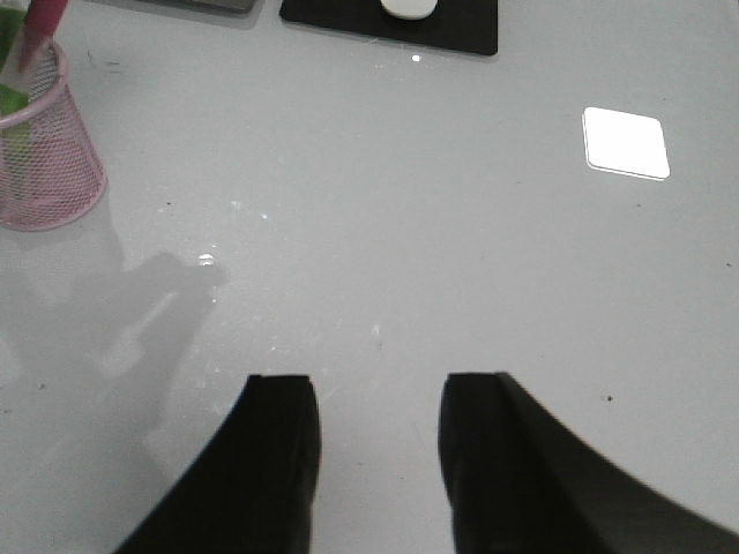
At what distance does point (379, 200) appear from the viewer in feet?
1.42

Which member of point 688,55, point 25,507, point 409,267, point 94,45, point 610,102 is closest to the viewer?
point 25,507

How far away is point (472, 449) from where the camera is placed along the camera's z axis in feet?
0.29

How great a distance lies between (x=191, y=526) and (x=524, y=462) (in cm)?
4.6

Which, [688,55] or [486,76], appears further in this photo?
[688,55]

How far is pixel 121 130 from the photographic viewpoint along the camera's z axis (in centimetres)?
44.2

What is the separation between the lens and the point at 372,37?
0.54 metres

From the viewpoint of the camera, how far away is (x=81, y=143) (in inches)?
14.57

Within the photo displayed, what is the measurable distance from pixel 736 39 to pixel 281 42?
475mm

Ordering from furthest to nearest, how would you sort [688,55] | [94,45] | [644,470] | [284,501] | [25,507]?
[688,55], [94,45], [644,470], [25,507], [284,501]

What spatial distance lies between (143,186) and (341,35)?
0.24 metres

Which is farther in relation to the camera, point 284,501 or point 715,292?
point 715,292

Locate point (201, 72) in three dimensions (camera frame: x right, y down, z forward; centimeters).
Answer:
(-14.0, -16.3, 48.7)

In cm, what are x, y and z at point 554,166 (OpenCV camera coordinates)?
(15.6, -8.0, 47.2)

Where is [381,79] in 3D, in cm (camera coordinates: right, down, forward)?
(1.4, -16.4, 50.7)

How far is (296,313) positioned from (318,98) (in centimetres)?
20.6

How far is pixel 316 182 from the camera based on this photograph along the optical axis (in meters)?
0.43

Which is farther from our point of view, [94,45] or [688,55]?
[688,55]

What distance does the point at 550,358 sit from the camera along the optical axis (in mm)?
376

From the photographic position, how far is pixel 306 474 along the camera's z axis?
0.308 feet

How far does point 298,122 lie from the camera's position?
0.47 meters

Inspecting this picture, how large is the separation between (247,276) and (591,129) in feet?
1.07

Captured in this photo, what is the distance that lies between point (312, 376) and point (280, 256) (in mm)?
91
